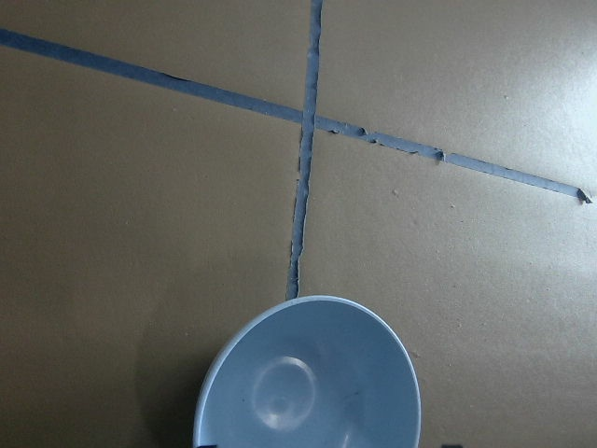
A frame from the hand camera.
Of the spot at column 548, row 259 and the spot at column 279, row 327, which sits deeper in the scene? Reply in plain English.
The spot at column 548, row 259 sits farther back.
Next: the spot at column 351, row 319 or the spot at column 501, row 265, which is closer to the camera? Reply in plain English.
It looks like the spot at column 351, row 319 is nearer.
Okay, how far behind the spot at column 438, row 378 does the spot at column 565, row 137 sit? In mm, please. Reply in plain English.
Approximately 100 mm.
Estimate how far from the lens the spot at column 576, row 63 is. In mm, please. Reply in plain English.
Roughly 461 mm.
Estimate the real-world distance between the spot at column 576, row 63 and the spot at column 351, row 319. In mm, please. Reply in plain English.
About 404 mm.
